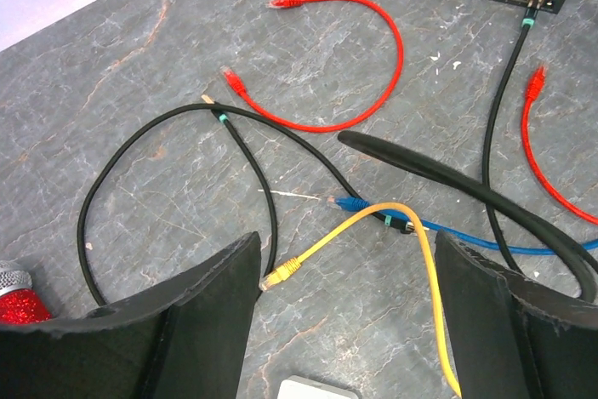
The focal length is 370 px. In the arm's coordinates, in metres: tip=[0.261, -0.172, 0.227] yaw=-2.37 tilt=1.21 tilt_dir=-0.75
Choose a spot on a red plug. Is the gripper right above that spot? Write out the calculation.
Red plug: pixel (234, 80)
Spot straight below the gripper: (383, 285)
Gap right in the picture ≈ -0.164 m
Gap up in the picture ≈ 0.233 m
Picture right, in the arm's axes = (cos(yaw), sin(yaw)) = (cos(-2.37), sin(-2.37)) = (-0.717, -0.697)
Picture up, in the arm's axes = (-sin(yaw), cos(yaw)) = (0.697, -0.717)
Move = gap right × picture right + gap up × picture up = -0.164 × (-0.717, -0.697) + 0.233 × (0.697, -0.717) = (0.280, -0.053) m
Goal = tip + move = (0.261, -0.172) + (0.280, -0.053) = (0.541, -0.225) m
Distance to move = √(0.280² + (-0.053)²) = 0.285 m
Lined up (within 0.02 m)? 0.285 ≥ 0.02, so no
